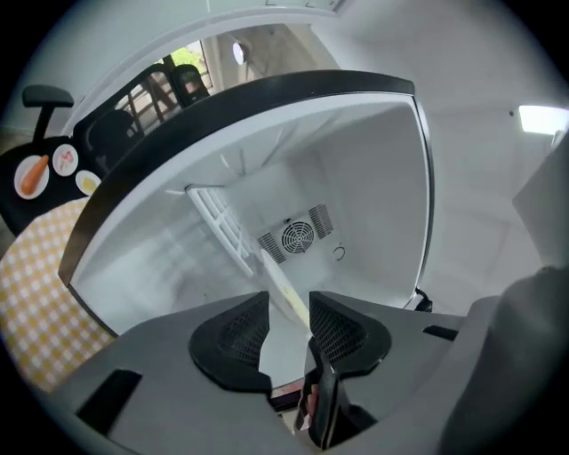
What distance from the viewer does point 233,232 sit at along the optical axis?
14.3cm

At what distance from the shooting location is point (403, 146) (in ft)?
0.391

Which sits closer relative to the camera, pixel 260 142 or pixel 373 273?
pixel 260 142

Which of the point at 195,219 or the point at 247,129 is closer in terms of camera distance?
the point at 247,129

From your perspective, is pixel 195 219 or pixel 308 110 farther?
pixel 195 219

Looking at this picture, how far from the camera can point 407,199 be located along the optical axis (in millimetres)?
153

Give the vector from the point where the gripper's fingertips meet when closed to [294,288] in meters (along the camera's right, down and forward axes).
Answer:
(0.011, 0.125, 0.257)

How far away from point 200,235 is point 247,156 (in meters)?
0.226

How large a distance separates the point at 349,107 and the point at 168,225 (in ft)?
1.069

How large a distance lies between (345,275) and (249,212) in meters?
0.313

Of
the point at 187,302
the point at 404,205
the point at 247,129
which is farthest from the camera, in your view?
the point at 187,302

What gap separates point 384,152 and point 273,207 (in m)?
0.220

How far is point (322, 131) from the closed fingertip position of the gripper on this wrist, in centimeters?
16.1

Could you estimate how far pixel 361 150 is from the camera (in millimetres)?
177

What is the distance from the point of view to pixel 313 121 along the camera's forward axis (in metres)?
0.080

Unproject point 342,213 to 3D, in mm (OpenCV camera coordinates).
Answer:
(139, -32, 327)

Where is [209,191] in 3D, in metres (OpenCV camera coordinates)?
(-0.083, -0.037, 0.129)

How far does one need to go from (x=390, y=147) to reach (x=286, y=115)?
0.158 m

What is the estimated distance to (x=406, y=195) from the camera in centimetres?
15.1

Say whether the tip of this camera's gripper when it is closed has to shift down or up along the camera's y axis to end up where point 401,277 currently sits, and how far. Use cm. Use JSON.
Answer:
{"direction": "down", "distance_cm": 5.7}

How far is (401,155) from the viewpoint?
0.421 feet

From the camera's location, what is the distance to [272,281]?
15.4 centimetres

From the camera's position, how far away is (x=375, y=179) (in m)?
0.187

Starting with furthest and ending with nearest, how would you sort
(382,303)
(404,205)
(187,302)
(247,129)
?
(382,303) > (187,302) > (404,205) > (247,129)

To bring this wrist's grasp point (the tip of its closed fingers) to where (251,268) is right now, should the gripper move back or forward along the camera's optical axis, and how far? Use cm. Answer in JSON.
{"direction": "forward", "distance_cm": 2.6}

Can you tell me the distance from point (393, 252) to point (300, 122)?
0.281 metres

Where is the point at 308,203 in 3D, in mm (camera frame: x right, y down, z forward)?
(46, -52, 302)
